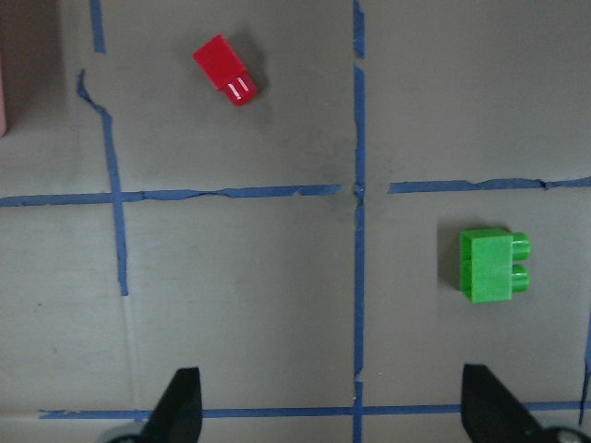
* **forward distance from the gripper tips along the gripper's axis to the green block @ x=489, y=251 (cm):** 23.4
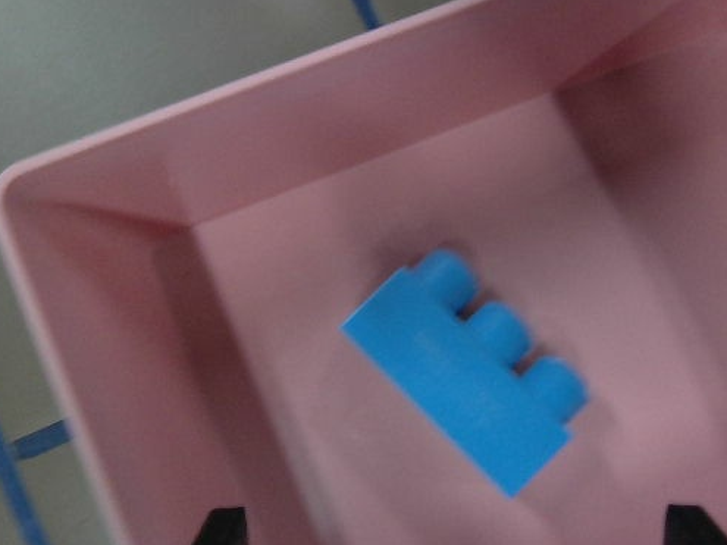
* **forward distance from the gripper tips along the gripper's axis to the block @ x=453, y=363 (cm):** 11.5
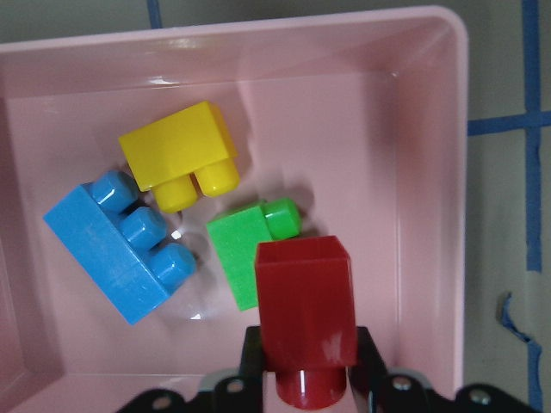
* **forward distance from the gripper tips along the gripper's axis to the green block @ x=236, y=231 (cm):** 9.9
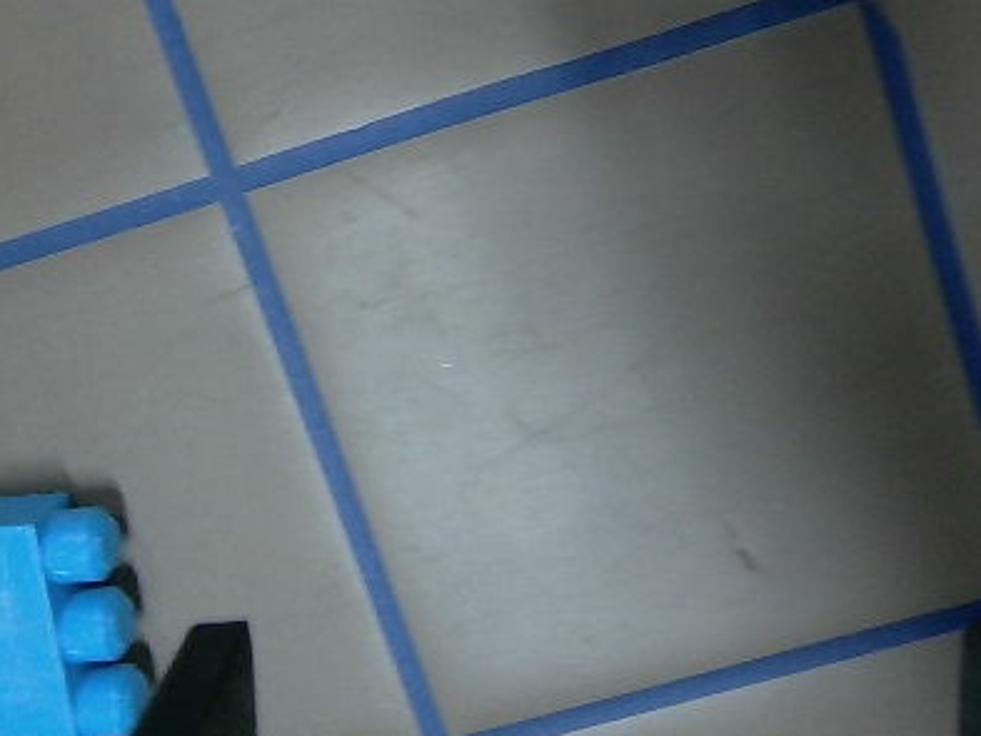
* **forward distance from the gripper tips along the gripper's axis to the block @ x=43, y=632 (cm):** 25.1
